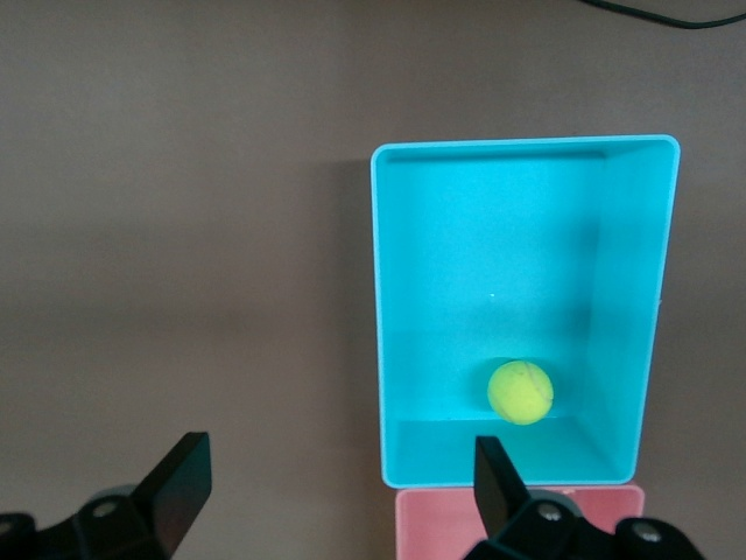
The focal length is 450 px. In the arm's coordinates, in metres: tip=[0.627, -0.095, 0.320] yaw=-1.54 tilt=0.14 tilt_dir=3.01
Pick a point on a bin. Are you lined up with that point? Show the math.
Bin: at (379, 303)
Going straight down, the gripper lands at: (369, 260)
Error right in the image ≈ 0.011 m
Error up in the image ≈ -0.015 m
Image right, in the arm's axes = (cos(yaw), sin(yaw)) = (cos(-1.54), sin(-1.54)) = (0.031, -1.000)
Image up, in the arm's axes = (-sin(yaw), cos(yaw)) = (1.000, 0.031)
Move = error right × image right + error up × image up = 0.011 × (0.031, -1.000) + (-0.015) × (1.000, 0.031) = (-0.015, -0.011) m
Target = tip + move = (0.627, -0.095) + (-0.015, -0.011) = (0.612, -0.106) m
Length of the move = √((-0.015)² + (-0.011)²) = 0.019 m
Lined up (within 0.02 m)? 0.019 < 0.02, so yes
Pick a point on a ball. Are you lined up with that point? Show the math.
Ball: at (519, 391)
Going straight down, the gripper lands at: (369, 260)
Error right in the image ≈ 0.151 m
Error up in the image ≈ -0.124 m
Image right, in the arm's axes = (cos(yaw), sin(yaw)) = (cos(-1.54), sin(-1.54)) = (0.031, -1.000)
Image up, in the arm's axes = (-sin(yaw), cos(yaw)) = (1.000, 0.031)
Move = error right × image right + error up × image up = 0.151 × (0.031, -1.000) + (-0.124) × (1.000, 0.031) = (-0.119, -0.155) m
Target = tip + move = (0.627, -0.095) + (-0.119, -0.155) = (0.508, -0.250) m
Length of the move = √((-0.119)² + (-0.155)²) = 0.195 m
Lined up (within 0.02 m)? 0.195 ≥ 0.02, so no
